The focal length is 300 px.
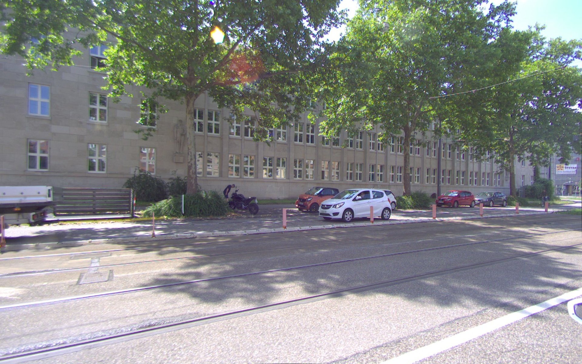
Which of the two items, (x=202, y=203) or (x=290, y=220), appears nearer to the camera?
(x=290, y=220)

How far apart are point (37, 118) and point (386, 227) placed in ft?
74.6

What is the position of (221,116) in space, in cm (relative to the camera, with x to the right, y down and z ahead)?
(-617, -564, 2577)

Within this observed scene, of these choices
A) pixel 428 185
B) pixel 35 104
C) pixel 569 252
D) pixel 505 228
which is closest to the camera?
pixel 569 252

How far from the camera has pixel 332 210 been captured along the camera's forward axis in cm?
1313

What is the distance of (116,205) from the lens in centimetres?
1436

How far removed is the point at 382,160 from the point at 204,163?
21.0 metres

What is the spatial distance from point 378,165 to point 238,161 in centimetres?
1741

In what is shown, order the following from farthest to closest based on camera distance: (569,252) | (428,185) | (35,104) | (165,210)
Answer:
(428,185), (35,104), (165,210), (569,252)

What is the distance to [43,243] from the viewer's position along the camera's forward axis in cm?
764

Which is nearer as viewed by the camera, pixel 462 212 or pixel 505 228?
pixel 505 228

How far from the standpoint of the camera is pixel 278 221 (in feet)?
41.2

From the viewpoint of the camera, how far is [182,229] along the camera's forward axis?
10259 mm

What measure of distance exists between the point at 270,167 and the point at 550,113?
2633 centimetres

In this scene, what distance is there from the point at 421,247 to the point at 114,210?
13847mm

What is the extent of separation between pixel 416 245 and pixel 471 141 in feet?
125

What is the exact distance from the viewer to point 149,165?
92.7 feet

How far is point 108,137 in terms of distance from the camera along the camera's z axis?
70.9 feet

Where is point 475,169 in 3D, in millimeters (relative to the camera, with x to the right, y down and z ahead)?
(27902, -2111, 45613)

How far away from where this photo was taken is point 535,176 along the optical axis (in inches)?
1790

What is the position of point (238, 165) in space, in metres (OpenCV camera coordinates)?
(-4.98, -1.66, 26.98)

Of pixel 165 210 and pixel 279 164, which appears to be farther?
pixel 279 164

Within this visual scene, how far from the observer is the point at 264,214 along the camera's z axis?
15.7m
